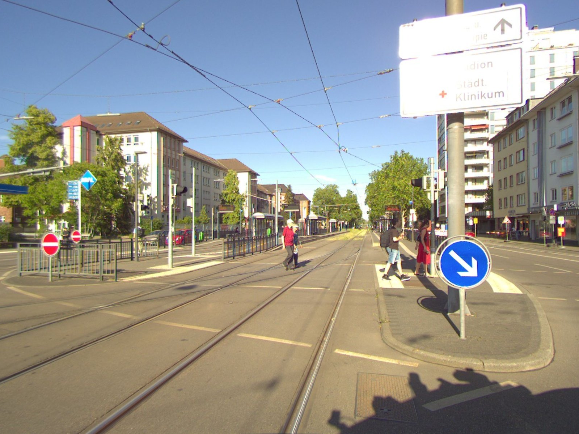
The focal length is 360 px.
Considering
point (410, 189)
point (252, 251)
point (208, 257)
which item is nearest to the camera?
point (208, 257)

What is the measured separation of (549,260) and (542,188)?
2952 centimetres

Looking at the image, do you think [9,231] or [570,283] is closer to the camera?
[570,283]

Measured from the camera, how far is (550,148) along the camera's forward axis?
3770 cm

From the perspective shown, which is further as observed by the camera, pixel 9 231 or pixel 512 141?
pixel 512 141

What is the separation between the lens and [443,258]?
475 centimetres

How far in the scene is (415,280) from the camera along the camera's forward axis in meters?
9.09

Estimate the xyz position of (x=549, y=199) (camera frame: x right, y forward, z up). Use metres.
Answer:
(27.44, 38.10, 1.76)

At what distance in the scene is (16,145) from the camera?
52523 millimetres

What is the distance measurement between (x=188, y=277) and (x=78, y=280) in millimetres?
2828

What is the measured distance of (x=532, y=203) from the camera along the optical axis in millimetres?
38814

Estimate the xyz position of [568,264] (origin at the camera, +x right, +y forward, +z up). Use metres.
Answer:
(10.75, 13.92, -1.77)

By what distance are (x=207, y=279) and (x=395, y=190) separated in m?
25.3

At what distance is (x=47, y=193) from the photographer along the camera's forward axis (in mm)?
46304

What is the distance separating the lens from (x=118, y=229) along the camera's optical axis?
6013 cm

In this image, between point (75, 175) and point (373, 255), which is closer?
point (373, 255)

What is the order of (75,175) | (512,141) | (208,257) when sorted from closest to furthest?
1. (208,257)
2. (75,175)
3. (512,141)

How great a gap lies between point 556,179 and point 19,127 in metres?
73.1

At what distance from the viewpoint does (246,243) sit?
62.0 ft

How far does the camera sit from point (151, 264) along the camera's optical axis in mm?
13113

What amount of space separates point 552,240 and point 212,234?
31200 mm

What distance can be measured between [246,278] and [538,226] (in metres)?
42.8

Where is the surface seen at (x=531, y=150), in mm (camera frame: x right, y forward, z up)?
(28203, 42182, 7492)
